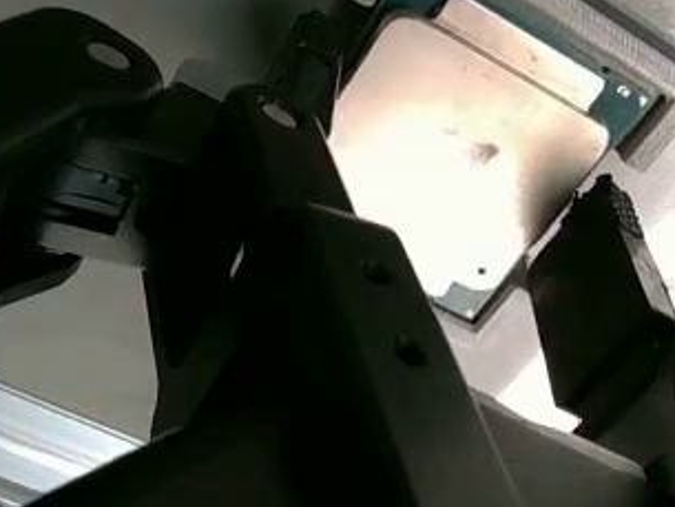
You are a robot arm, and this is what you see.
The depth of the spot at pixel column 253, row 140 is 4.3 inches.
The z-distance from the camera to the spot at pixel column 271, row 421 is 3.2 inches.
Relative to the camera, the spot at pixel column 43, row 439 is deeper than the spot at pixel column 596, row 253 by 2.8 inches.
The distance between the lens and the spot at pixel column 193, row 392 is 4.1 inches.
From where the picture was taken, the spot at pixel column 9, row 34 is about 4.1 inches away.
